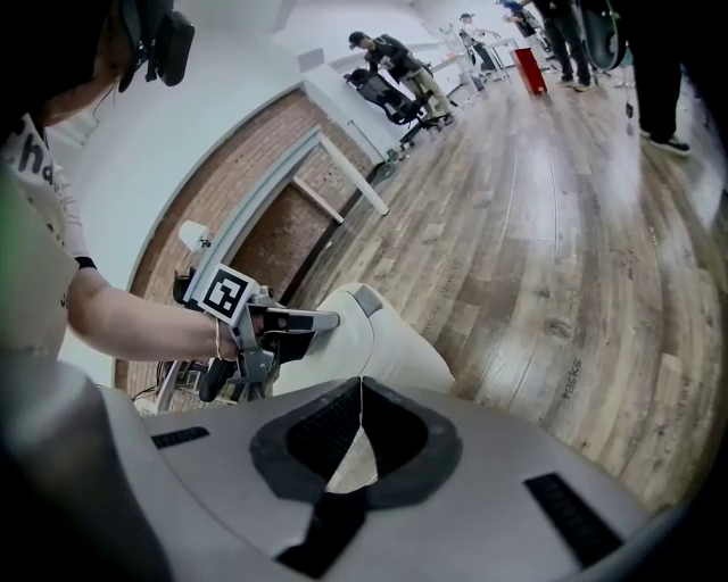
Query: What's the distance to the spot at column 315, row 337 from the camera position? (in centimetres)
Result: 25.6 centimetres or so.
Query: Quick one: depth of the spot at column 369, row 171? (in centimetres)
Result: About 188.7 centimetres.
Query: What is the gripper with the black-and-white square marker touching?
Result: It is touching a smooth, rounded white object.
Query: Tell which is farther away: the spot at column 498, row 321 or the spot at column 381, row 342.
Result: The spot at column 498, row 321 is farther.
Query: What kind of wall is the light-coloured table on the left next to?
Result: The table is next to a brick wall.
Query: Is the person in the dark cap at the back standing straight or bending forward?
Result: The person is bending forward.
Query: The spot at column 461, row 396 or the spot at column 296, row 263: which one is farther away from the camera?
Result: The spot at column 296, row 263 is the more distant one.
